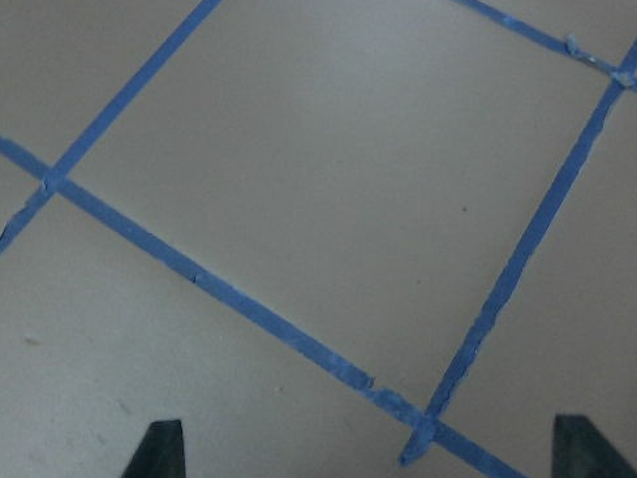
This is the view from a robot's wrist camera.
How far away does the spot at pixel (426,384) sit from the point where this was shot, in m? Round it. Its depth is about 0.31 m.
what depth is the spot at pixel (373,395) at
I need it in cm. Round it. I'd say 31 cm.
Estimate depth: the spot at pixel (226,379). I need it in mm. 308 mm, roughly.
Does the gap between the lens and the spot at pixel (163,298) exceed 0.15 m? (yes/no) yes
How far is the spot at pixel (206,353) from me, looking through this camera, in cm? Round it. That's 31 cm.
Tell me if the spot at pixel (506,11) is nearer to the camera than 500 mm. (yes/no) yes
